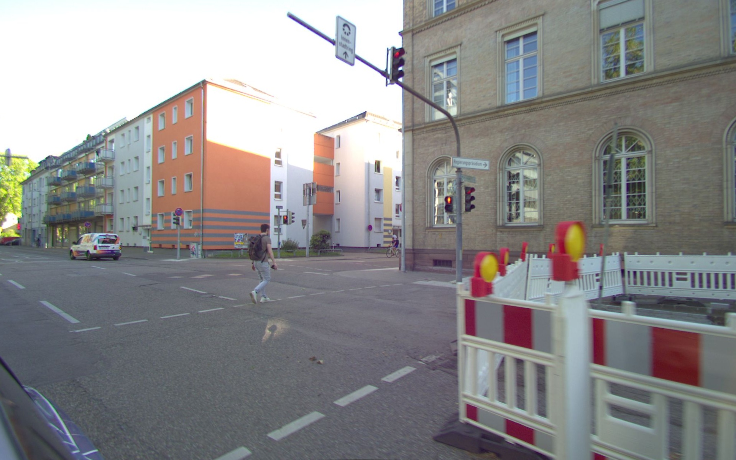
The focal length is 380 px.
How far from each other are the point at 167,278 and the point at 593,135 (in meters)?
14.9

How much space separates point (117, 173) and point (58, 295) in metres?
35.4

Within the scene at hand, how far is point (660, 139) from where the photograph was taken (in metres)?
10.8

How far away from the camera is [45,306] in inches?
318

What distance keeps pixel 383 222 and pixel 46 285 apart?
2850cm

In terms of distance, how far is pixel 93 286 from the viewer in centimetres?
1109

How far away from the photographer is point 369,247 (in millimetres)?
35785

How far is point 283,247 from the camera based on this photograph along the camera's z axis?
28.8 metres

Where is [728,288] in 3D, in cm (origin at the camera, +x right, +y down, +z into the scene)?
(775, 123, 809)

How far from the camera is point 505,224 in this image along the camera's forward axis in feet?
45.0

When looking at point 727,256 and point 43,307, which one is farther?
point 727,256

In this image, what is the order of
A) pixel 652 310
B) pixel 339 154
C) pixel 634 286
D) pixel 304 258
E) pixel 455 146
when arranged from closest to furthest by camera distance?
pixel 652 310
pixel 634 286
pixel 455 146
pixel 304 258
pixel 339 154

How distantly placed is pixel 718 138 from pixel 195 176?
28.2 metres

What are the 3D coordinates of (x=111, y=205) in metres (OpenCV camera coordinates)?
(-25.98, -2.31, 39.59)

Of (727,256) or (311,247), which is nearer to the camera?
(727,256)

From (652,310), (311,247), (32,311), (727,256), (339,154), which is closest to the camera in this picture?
(32,311)

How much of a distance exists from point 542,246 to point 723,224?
14.6 ft

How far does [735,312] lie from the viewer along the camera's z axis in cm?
763

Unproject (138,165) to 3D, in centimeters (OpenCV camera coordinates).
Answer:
(-2142, -591, 3659)

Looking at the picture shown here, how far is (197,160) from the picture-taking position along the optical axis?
27.9 meters

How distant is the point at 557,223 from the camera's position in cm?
1251

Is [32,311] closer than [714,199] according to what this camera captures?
Yes

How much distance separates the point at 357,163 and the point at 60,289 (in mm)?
28098
